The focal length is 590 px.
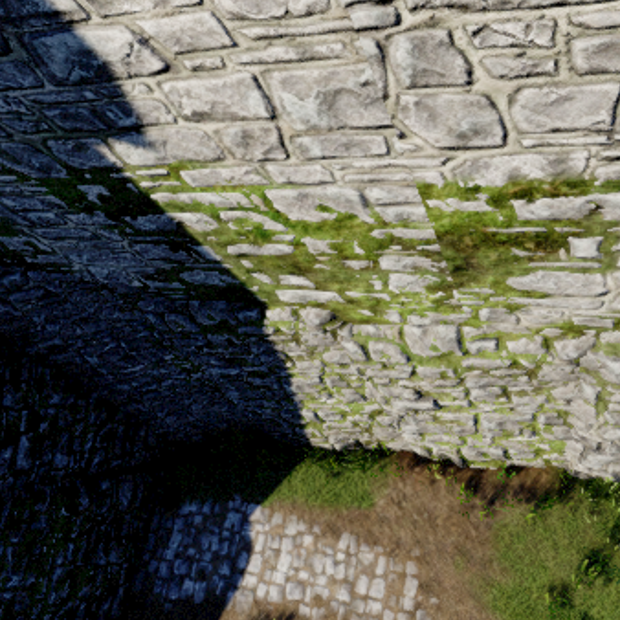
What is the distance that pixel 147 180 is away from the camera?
657 cm

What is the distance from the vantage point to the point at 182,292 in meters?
9.95

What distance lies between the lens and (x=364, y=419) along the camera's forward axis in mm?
12552

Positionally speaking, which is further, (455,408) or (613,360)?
(455,408)

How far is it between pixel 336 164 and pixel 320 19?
5.83 feet

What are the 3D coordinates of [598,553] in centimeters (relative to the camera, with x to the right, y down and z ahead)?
(549, 448, 1151)

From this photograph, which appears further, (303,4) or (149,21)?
(149,21)

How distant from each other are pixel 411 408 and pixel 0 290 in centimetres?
758

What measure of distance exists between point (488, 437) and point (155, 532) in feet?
27.0

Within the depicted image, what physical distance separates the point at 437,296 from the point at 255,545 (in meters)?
8.52

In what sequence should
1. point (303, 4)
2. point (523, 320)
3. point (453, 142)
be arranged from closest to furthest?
1. point (303, 4)
2. point (453, 142)
3. point (523, 320)

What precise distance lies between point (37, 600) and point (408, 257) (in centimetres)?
1069

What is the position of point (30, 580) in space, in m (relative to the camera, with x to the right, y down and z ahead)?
(-5.26, 4.99, 12.84)

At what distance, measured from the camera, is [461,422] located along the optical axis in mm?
11637

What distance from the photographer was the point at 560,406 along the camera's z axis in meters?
10.1

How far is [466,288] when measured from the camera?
7.61m

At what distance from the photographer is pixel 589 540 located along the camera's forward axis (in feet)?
38.2

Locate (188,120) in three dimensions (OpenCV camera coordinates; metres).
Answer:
(-1.11, -1.77, 5.31)

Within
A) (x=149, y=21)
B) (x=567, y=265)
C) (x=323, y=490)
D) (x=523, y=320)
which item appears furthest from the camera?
(x=323, y=490)

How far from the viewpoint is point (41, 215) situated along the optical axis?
8.08 metres

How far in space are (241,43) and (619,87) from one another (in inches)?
110

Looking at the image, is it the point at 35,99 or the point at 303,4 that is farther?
the point at 35,99

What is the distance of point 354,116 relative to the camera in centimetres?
475
